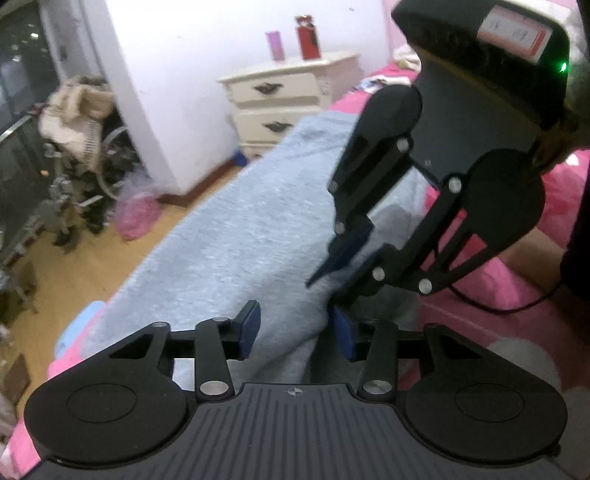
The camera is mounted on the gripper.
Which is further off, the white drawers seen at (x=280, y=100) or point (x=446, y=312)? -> the white drawers seen at (x=280, y=100)
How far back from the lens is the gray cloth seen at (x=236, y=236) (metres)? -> 0.257 m
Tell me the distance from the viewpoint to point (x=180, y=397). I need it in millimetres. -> 52 mm
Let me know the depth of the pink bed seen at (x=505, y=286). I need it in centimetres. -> 20.1 cm
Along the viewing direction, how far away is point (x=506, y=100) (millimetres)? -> 84 mm
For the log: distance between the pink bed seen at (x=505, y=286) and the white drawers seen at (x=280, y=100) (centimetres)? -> 107.9 cm
